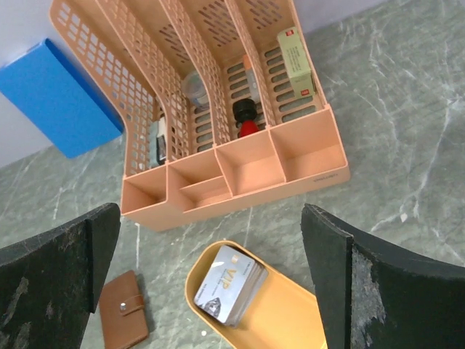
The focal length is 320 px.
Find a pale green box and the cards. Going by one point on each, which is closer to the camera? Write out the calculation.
Pale green box: pixel (296, 59), depth: about 50.2 cm
Cards: pixel (229, 283), depth: about 40.8 cm
Depths: 40.8 < 50.2
Closer: cards
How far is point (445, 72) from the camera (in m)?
0.448
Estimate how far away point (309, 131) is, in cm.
42.8
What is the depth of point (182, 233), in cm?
51.5
